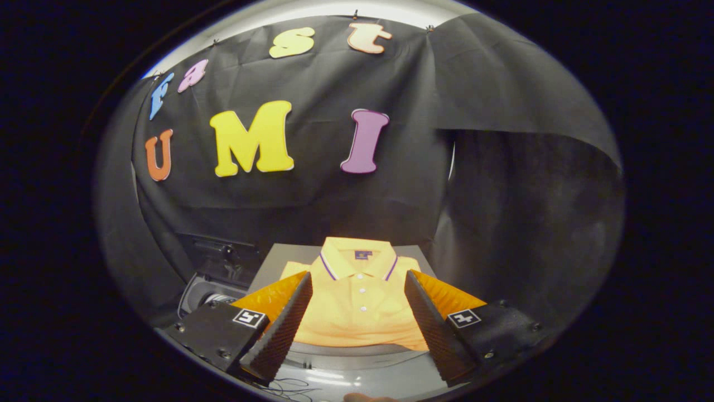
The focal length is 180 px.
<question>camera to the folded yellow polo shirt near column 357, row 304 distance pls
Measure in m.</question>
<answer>It's 0.24m away.</answer>
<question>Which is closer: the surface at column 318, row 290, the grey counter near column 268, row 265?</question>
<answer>The surface at column 318, row 290 sits closer.</answer>
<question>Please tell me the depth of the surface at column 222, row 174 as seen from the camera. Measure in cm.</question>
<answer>About 58cm.</answer>
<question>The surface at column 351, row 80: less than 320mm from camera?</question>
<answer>No</answer>
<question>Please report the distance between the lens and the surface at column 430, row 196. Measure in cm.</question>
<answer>It's about 69cm away.</answer>
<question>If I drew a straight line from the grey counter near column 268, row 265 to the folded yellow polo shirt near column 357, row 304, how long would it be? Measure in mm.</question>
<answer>Straight line: 232mm.</answer>
